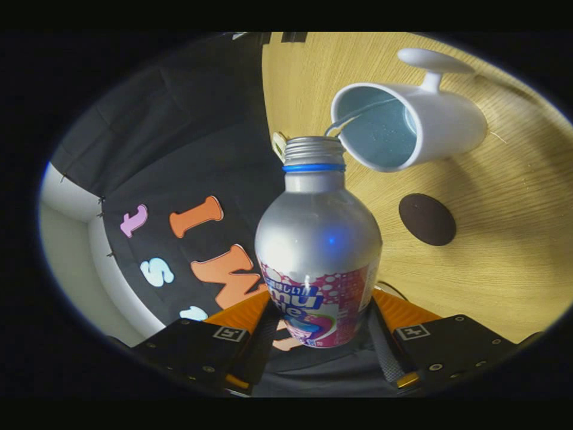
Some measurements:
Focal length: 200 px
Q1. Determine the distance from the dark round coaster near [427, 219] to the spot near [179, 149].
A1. 963mm

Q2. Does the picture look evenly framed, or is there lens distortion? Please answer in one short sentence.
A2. The view is strongly warped like a fisheye lens, with dark edges around it.

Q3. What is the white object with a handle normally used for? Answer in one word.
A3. Drinking

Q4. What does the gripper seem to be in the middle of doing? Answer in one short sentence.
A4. It seems to be pouring from a silver bottle into a white mug.

